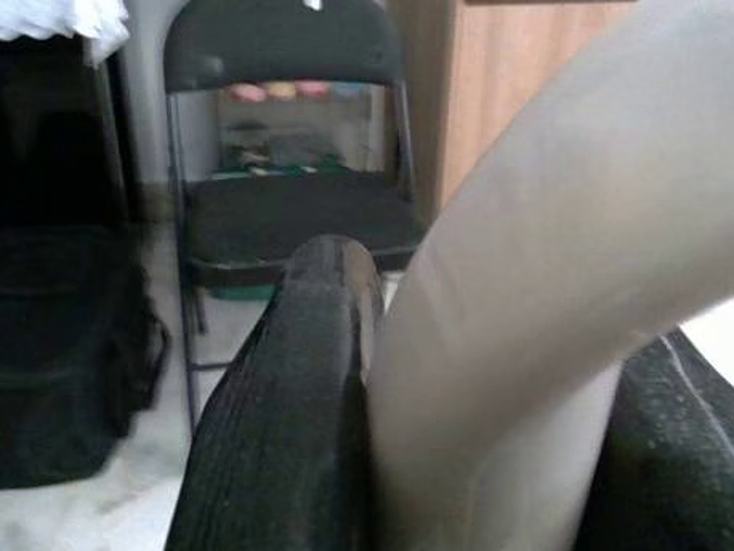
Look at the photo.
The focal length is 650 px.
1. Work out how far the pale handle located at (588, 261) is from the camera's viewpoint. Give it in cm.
5.3
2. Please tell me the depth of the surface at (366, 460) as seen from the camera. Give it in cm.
6.2
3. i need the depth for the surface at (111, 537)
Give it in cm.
96.6
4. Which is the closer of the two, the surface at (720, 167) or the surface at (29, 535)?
surface at (720, 167)
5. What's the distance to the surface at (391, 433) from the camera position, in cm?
6.1
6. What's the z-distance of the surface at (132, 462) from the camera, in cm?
108.0
